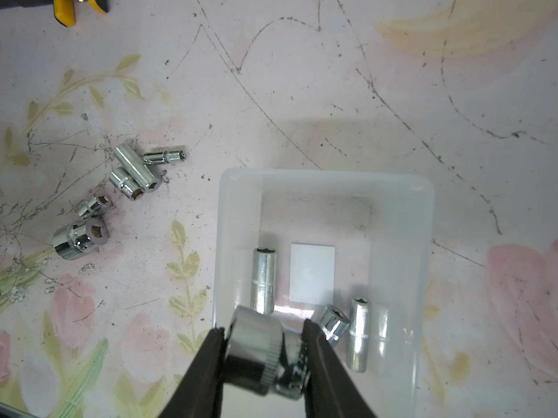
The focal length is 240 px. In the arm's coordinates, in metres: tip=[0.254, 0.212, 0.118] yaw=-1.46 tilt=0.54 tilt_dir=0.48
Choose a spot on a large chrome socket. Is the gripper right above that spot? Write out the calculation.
Large chrome socket: pixel (264, 353)
Going straight down, the gripper lands at: (261, 337)
Gap right in the image ≈ 0.004 m
Gap up in the image ≈ 0.003 m
Image right, in the arm's axes = (cos(yaw), sin(yaw)) = (cos(-1.46), sin(-1.46)) = (0.111, -0.994)
Image up, in the arm's axes = (-sin(yaw), cos(yaw)) = (0.994, 0.111)
Move = gap right × image right + gap up × image up = 0.004 × (0.111, -0.994) + 0.003 × (0.994, 0.111) = (0.003, -0.004) m
Goal = tip + move = (0.254, 0.212) + (0.003, -0.004) = (0.257, 0.208) m
Length of the move = √(0.003² + (-0.004)²) = 0.005 m
Lined up (within 0.02 m)? 0.005 < 0.02, so yes
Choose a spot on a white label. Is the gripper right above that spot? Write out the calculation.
White label: pixel (312, 272)
Going straight down, the gripper lands at: (261, 337)
Gap right in the image ≈ 0.020 m
Gap up in the image ≈ 0.001 m
Image right, in the arm's axes = (cos(yaw), sin(yaw)) = (cos(-1.46), sin(-1.46)) = (0.111, -0.994)
Image up, in the arm's axes = (-sin(yaw), cos(yaw)) = (0.994, 0.111)
Move = gap right × image right + gap up × image up = 0.020 × (0.111, -0.994) + 0.001 × (0.994, 0.111) = (0.003, -0.020) m
Goal = tip + move = (0.254, 0.212) + (0.003, -0.020) = (0.257, 0.192) m
Length of the move = √(0.003² + (-0.020)²) = 0.02022 m
Lined up (within 0.02 m)? 0.02022 ≥ 0.02, so no
